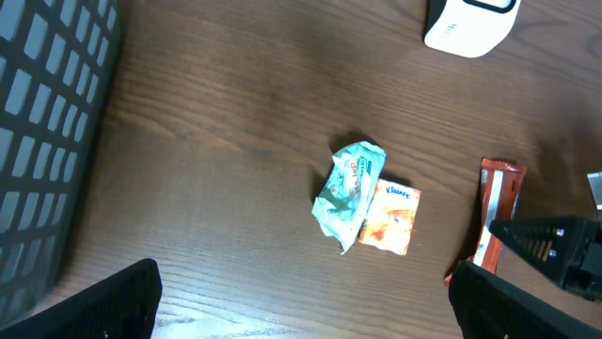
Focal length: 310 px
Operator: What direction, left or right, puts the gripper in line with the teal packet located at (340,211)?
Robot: That's right.
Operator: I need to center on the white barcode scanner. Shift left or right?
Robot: Right for the white barcode scanner.
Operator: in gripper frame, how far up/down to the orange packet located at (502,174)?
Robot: The gripper should go 99mm down.
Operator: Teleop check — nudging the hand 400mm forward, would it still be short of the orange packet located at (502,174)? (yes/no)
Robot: No.
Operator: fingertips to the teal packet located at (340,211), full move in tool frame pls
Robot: Move the gripper 37mm right, 100mm down and 188mm forward.
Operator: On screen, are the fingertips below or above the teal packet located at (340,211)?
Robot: The fingertips appear below the teal packet located at (340,211) in the picture.
